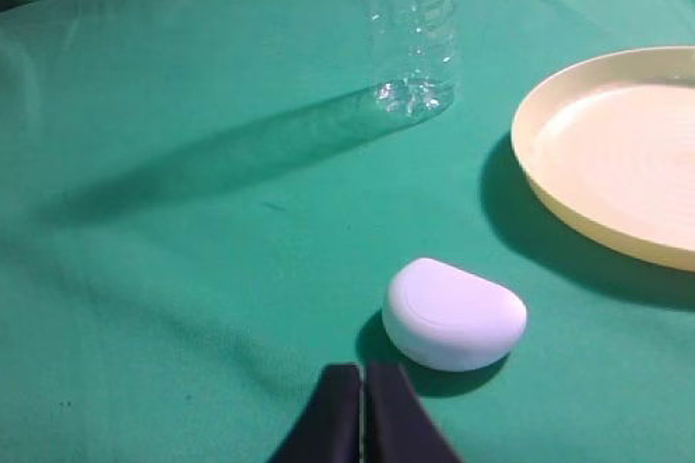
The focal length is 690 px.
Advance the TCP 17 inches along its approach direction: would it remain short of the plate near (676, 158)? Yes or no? No
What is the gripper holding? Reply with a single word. Nothing
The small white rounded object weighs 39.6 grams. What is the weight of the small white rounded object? The small white rounded object weighs 39.6 grams.
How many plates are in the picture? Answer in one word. One
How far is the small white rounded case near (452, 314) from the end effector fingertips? Looks like 6.1 inches.
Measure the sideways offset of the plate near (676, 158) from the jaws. Looks like 6.5 inches right.
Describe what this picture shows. A small white rounded object, a clear plastic bottle and a cream-coloured plate sit on a green cloth, with the dark tips of a gripper at the bottom edge.
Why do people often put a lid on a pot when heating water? A lid keeps the heat in, so the water boils sooner.
